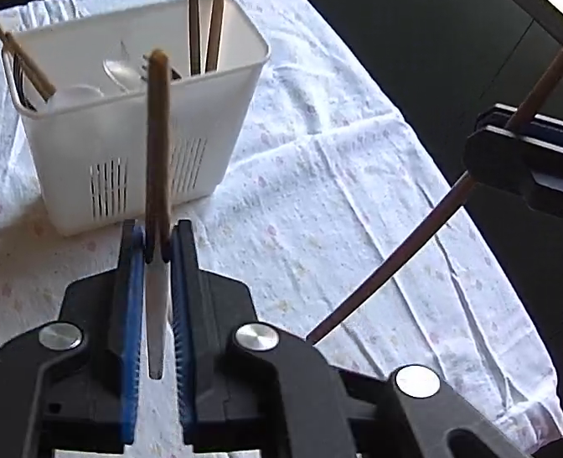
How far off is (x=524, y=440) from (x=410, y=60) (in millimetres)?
604

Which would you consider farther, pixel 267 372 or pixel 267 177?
pixel 267 177

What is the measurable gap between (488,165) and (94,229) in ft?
0.975

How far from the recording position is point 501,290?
442 millimetres

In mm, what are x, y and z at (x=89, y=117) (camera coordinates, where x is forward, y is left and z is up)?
(243, 97, 55)

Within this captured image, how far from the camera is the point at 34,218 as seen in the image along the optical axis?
357 mm

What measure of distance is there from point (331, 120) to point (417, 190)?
105mm

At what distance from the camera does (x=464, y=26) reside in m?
0.677

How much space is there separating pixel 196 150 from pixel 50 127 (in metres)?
0.109

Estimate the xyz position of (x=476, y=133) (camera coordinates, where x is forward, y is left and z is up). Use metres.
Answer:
(0.149, -0.061, 0.026)

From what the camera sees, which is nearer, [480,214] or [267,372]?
[267,372]

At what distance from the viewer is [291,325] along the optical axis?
0.380 metres

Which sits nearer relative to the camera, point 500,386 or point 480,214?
point 500,386

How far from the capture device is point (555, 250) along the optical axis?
73.4 centimetres

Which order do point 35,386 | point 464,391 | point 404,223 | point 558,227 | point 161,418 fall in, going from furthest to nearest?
point 558,227 → point 404,223 → point 464,391 → point 161,418 → point 35,386

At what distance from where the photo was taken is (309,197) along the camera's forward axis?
0.433 metres

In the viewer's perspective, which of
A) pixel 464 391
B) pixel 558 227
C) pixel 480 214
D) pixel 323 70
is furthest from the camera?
pixel 480 214

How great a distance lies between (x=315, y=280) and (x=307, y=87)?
0.191 metres

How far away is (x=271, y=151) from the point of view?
441mm

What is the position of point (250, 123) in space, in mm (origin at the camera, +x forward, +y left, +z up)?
(447, 27, 92)

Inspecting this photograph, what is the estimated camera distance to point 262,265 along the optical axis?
395 millimetres

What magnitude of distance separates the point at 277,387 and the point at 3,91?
426 millimetres

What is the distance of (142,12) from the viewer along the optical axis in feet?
0.891
